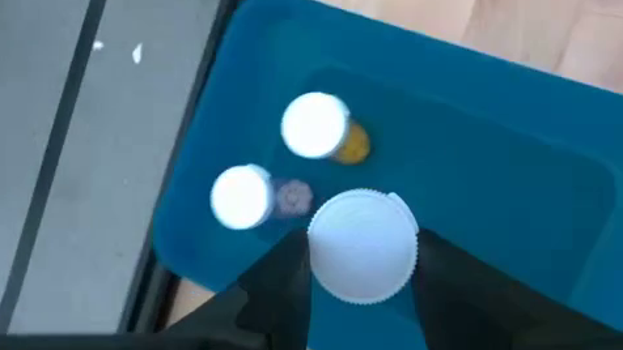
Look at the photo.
the white cap seen at (x=360, y=243) depth (from camera) (centimeters): 10.2
distance camera to the surface at (x=610, y=171) (centimeters): 18.3
distance to the surface at (x=63, y=21) minus distance to the surface at (x=409, y=37) (centimeters): 128.7
depth of the surface at (x=300, y=197) (centimeters): 22.4
the surface at (x=38, y=94) depth estimate (centimeters): 146.5
